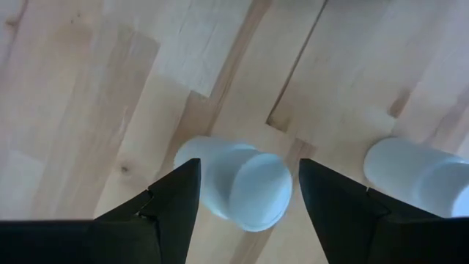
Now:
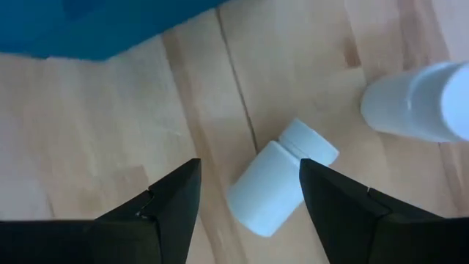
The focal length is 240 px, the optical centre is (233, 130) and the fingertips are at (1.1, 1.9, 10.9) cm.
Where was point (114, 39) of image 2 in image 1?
out of view
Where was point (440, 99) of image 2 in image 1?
[458, 195]
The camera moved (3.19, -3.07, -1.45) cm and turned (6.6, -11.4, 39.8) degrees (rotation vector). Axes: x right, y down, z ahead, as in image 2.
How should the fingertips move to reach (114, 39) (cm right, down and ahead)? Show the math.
Match in image 1: out of view, so can't triangulate
Depth by eye ≈ 15.3 cm
Right of the camera = (x - centre x) · depth / focal length = (114 - 233) · 15.3 / 240 = -7.6 cm
Down from the camera = (y - centre y) · depth / focal length = (39 - 130) · 15.3 / 240 = -5.8 cm
From the fingertips = (right, down, depth) - fingertips = (-7.6, -5.8, 15.3) - (1.1, 1.9, 10.9) = (-8.7, -7.7, 4.4) cm
If I closed now, would that point be between the fingertips? no
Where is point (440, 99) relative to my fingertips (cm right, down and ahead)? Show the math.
Match in image 1: (458, 195)
Lens distortion: small
With the camera's turn undone = (458, 195) rotated by (-6.6, 11.4, -39.8) degrees = (563, 21)
Shift in x = 563 - 440 = 123 px
Pixels from centre = 563 - 233 = 330 px
Depth = (focal length · move right - pixels from centre · move ahead) / shift = (240 · 3.19 - 330 · (-1.45)) / 123 = (765.6 - (-478.5)) / 123 = 1244.1 / 123 = 10.1 cm
Right of the camera ≈ 8.9 cm
Down from the camera ≈ -1.3 cm
From the fingertips = (right, down, depth) - fingertips = (8.9, -1.3, 10.1) - (1.1, 1.9, 10.9) = (7.8, -3.2, -0.8) cm
If I closed now, would that point be between the fingertips? no
